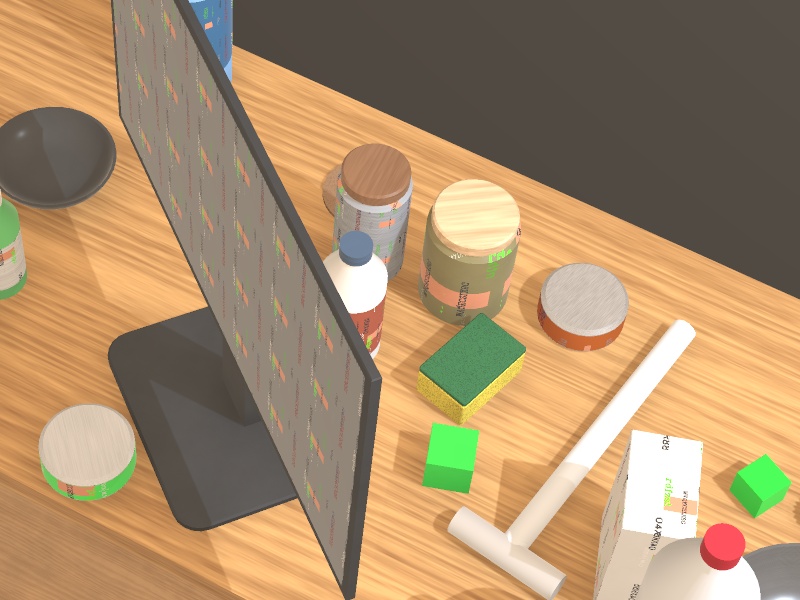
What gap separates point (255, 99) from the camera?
1.97 meters

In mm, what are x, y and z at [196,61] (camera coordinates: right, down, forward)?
(-153, -179, 1433)

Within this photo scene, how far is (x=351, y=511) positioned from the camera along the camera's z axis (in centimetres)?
141.6

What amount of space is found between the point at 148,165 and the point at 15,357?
22.3 cm

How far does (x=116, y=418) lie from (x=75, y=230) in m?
0.24

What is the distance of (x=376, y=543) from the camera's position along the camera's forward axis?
169.5cm

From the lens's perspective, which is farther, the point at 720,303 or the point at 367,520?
the point at 720,303

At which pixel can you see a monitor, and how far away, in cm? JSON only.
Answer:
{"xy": [250, 304], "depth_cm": 151.6}

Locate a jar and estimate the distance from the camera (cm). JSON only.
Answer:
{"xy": [375, 201], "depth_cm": 173.8}

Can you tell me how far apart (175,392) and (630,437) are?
431mm

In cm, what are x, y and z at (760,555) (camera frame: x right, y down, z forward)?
(31.7, 22.4, 167.3)

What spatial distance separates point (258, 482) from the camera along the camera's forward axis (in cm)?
170.9

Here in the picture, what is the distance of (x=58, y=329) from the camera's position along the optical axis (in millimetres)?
1797

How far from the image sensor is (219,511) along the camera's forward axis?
5.544 feet

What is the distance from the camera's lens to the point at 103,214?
1877 mm

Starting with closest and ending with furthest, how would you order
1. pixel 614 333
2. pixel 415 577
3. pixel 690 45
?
pixel 415 577 → pixel 614 333 → pixel 690 45

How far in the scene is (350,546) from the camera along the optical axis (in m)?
1.45

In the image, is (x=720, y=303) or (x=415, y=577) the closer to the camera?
(x=415, y=577)

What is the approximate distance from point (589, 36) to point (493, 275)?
0.51 m
